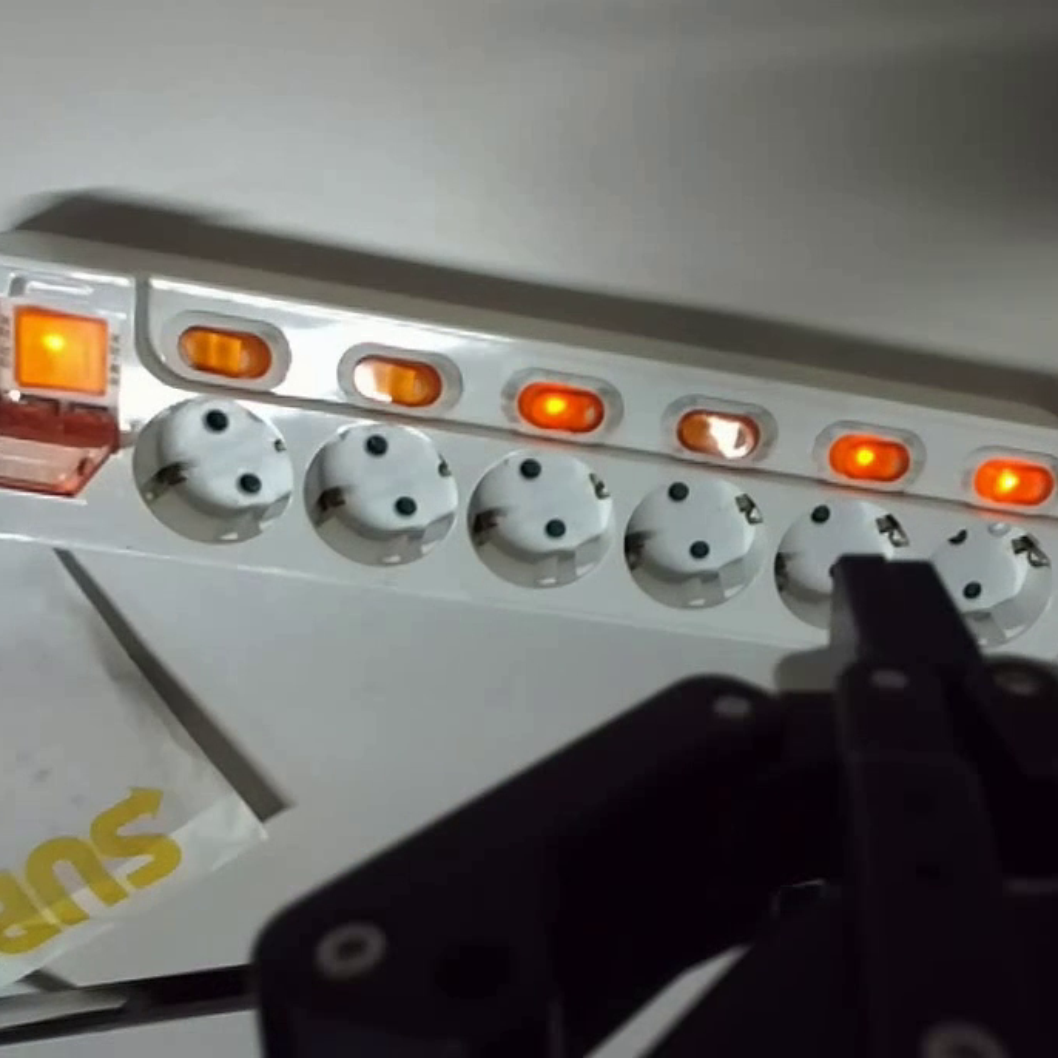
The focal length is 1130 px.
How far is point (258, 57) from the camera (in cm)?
28.7
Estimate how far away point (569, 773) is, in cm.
10.8
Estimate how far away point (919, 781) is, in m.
0.10
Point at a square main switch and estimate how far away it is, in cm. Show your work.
Location: (62, 349)
Edge pixels: (13, 348), (109, 356)
Size in the image = √((109 - 13)² + (356 - 348)²) = 96 px
Actual size ≈ 2.3 cm
Distance = focal length · actual size / size in the image = 1130 · 2.3 / 96 = 27.1 cm
